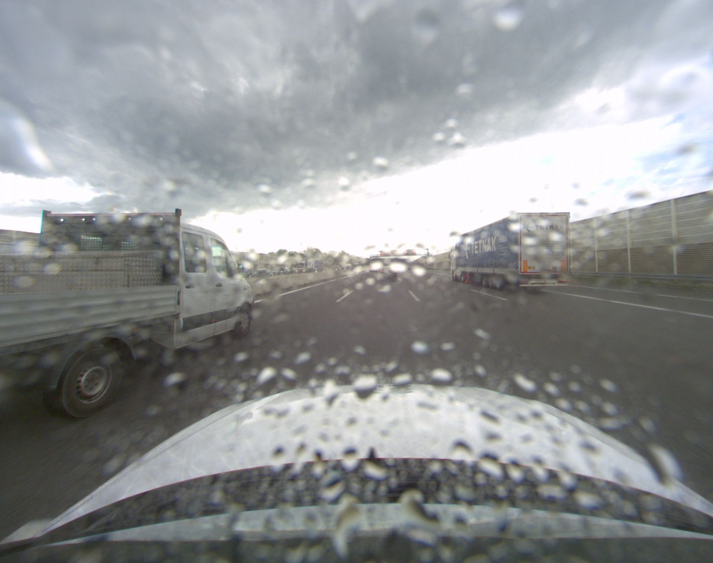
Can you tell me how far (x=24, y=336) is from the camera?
119 inches

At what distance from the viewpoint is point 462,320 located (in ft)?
28.0

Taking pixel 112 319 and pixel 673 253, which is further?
pixel 673 253

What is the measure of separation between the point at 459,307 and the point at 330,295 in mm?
7711

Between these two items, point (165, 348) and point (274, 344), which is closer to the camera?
point (165, 348)

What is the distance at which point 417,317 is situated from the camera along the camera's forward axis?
922 cm

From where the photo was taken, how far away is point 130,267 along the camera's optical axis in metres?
4.20

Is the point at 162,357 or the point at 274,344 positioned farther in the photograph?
the point at 274,344

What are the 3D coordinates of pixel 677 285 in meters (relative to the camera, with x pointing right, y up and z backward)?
(19.57, -0.26, -18.19)

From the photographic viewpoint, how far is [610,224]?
84.8 feet

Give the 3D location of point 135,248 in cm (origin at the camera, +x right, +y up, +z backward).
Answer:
(-271, 42, -422)

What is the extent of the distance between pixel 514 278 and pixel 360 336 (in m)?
12.5

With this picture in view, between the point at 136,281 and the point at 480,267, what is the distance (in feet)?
67.4

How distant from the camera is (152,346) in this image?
4627 millimetres

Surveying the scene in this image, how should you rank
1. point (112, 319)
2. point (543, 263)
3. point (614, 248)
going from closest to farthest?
1. point (112, 319)
2. point (543, 263)
3. point (614, 248)

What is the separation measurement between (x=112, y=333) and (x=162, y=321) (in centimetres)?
82

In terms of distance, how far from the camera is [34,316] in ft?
10.2

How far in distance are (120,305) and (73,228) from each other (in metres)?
0.98

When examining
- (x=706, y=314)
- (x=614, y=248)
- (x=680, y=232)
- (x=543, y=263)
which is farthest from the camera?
(x=614, y=248)

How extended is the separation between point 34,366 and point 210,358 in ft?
8.07

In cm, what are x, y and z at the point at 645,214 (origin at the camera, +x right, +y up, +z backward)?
(2152, 487, -2209)

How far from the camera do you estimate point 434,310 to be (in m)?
10.4

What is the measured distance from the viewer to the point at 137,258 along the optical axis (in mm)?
4314
